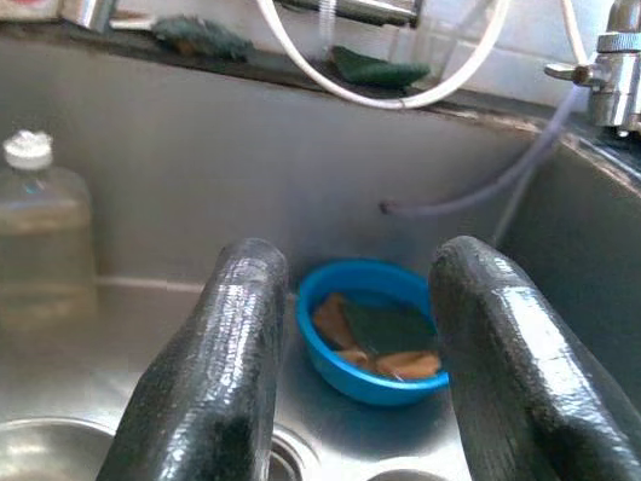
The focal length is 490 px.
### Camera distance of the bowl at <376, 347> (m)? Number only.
0.444

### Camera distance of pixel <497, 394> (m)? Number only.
0.066

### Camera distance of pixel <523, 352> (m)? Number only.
0.063

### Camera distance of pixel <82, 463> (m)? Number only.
0.315

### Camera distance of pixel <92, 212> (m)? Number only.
0.419

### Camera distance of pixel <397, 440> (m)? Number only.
0.391

